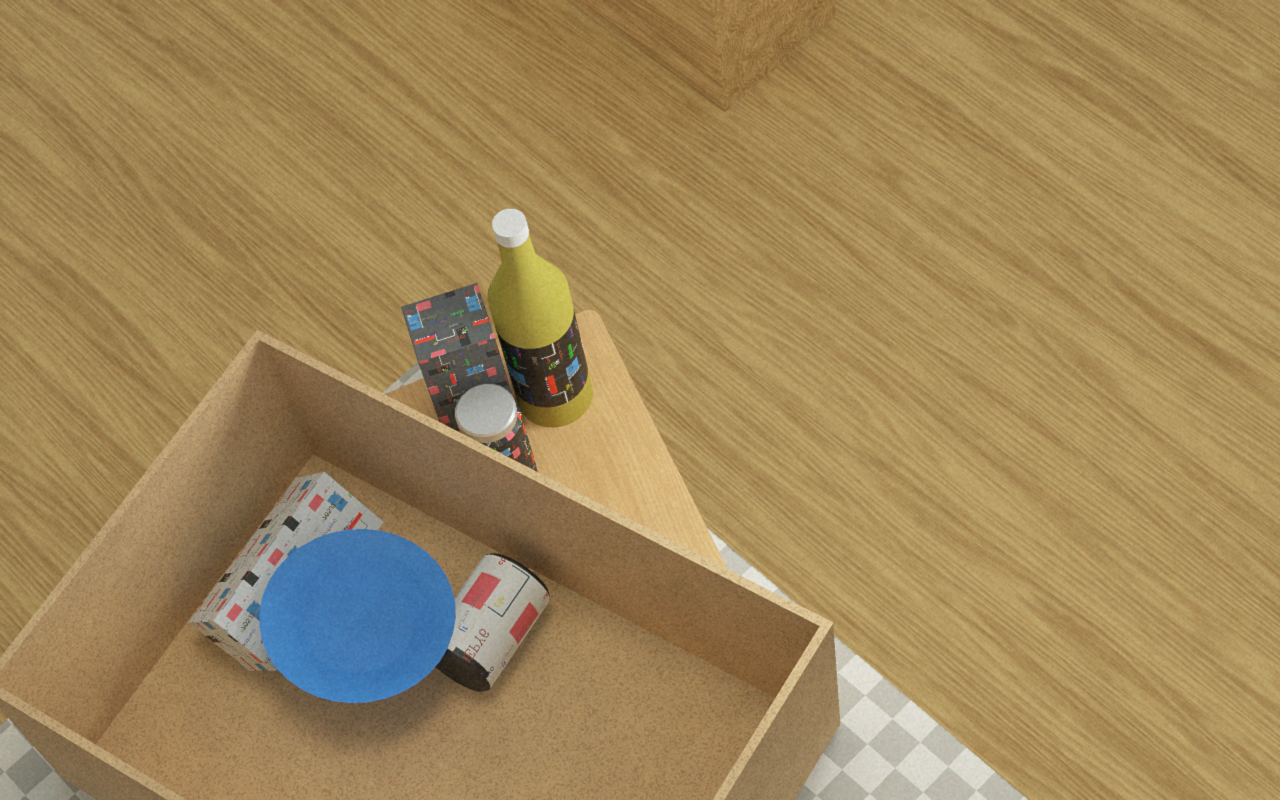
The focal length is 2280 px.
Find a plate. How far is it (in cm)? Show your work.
Position in the image: (357, 615)
Edges: (259, 616), (455, 616)
Size in the image = 455 - 259 = 196 px
Actual size ~ 17.7 cm
Depth = focal length * actual size / size in the image = 2280 * 17.7 / 196 = 205.9 cm
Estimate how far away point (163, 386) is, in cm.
319.8
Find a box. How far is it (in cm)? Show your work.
Position in the image: (454, 347)
Edges: (421, 370), (497, 346)
Size in the image = sqrt((497 - 421)**2 + (370 - 346)**2) = 80 px
Actual size ~ 7.3 cm
Depth = focal length * actual size / size in the image = 2280 * 7.3 / 80 = 208.1 cm
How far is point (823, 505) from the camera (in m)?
2.998
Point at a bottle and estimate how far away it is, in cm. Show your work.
Position in the image: (537, 329)
Edges: (495, 328), (572, 306)
Size in the image = sqrt((572 - 495)**2 + (328 - 306)**2) = 80 px
Actual size ~ 7.4 cm
Depth = focal length * actual size / size in the image = 2280 * 7.4 / 80 = 210.9 cm
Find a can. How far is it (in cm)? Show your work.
Position in the image: (492, 620)
Edges: (449, 677), (524, 566)
Size in the image = sqrt((524 - 449)**2 + (677 - 566)**2) = 134 px
Actual size ~ 12.2 cm
Depth = focal length * actual size / size in the image = 2280 * 12.2 / 134 = 207.6 cm
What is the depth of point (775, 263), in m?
3.196
